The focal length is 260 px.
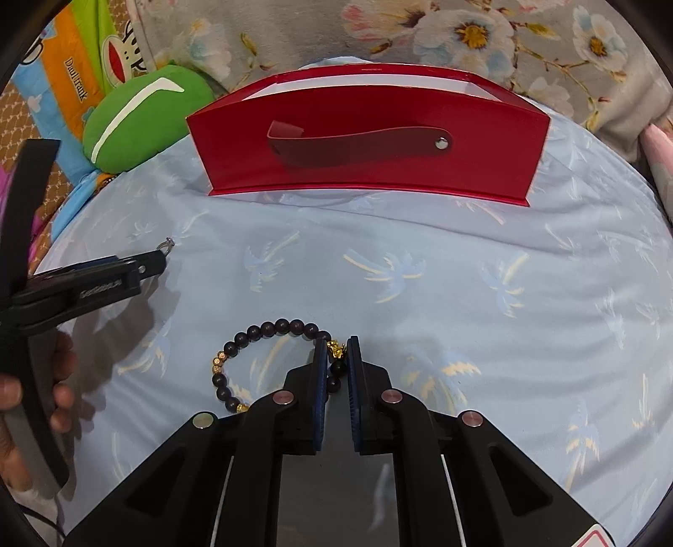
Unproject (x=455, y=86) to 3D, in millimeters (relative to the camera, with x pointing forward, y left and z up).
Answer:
(290, -184, 306)

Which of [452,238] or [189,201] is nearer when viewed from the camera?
[452,238]

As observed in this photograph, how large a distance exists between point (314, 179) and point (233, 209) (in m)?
0.08

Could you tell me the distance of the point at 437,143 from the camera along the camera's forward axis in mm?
172

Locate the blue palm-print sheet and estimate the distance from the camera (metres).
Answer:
[462, 274], 0.150 metres

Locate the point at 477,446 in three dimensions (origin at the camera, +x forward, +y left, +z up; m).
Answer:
(0.052, -0.037, -0.044)

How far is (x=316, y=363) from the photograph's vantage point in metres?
0.10

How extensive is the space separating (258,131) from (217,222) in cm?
8.7

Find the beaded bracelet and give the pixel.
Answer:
(269,361)

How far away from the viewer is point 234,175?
0.749 ft

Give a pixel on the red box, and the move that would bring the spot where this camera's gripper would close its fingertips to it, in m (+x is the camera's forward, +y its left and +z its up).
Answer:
[370, 147], offset (0.043, -0.023, 0.136)

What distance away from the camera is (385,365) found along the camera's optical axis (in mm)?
121

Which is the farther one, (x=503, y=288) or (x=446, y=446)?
(x=503, y=288)

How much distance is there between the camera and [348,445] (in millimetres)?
99

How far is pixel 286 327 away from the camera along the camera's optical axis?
138mm

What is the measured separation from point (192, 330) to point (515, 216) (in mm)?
261

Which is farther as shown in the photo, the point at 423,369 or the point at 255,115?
the point at 255,115

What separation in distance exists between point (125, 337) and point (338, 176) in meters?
0.22

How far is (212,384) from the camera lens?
0.12 meters

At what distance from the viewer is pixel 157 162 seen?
36.8 centimetres
